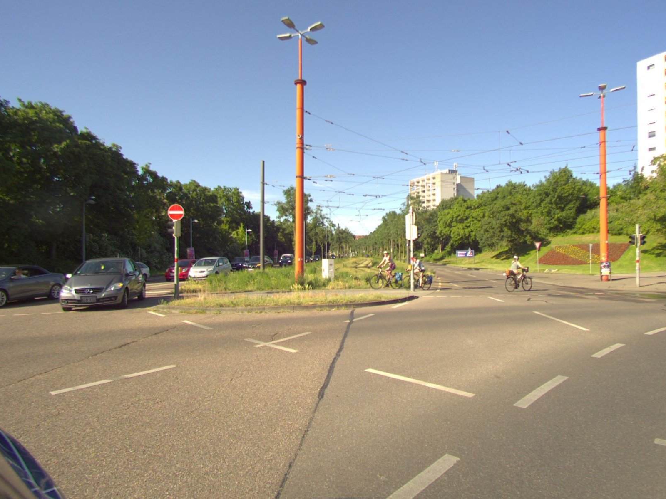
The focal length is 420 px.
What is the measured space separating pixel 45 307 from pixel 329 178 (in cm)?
1239

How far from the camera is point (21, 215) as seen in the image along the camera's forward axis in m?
30.3

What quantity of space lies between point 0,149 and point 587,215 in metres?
64.5

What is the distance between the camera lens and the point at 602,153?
27436 mm

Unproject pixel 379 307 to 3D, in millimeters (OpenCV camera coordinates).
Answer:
(1397, 1693, 12355)

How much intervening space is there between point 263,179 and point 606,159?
23.9 m

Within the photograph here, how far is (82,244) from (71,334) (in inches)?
1397

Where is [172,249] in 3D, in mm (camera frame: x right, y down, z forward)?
(-20862, 23, 54795)

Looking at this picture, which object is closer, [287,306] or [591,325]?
[591,325]

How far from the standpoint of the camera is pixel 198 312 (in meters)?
11.5

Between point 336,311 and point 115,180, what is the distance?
29833mm

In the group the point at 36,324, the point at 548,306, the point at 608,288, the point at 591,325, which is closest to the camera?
the point at 591,325

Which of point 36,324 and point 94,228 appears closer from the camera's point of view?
point 36,324

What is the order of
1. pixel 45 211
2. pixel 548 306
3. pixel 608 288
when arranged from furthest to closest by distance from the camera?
pixel 45 211
pixel 608 288
pixel 548 306

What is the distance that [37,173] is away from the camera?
101 ft

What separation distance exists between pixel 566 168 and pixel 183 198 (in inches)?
2053

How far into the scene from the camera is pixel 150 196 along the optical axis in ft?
161

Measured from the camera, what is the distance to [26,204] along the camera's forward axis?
2914 cm

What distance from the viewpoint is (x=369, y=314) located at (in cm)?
1065

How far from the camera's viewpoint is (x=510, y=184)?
3055 inches

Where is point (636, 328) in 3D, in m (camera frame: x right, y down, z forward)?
(6.43, 1.63, 8.59)

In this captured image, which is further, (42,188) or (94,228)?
(94,228)

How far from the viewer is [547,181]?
58.2 meters
